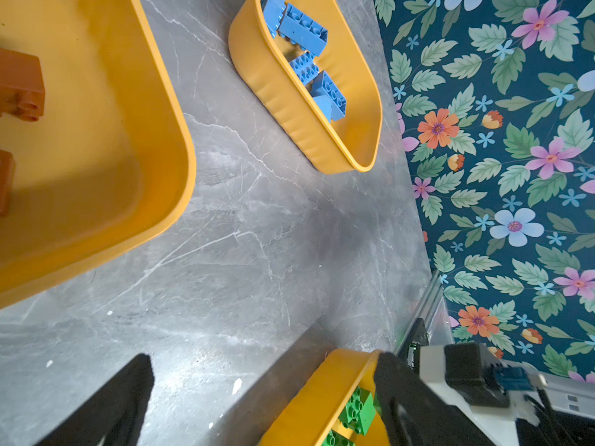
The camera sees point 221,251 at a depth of 0.240 m.
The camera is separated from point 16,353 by 0.127 m.
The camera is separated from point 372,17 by 0.609 m.
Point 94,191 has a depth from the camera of 0.160 m.
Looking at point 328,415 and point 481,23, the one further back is point 481,23.
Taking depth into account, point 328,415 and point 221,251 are 0.181 m apart.
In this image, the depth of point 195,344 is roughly 0.210 m.
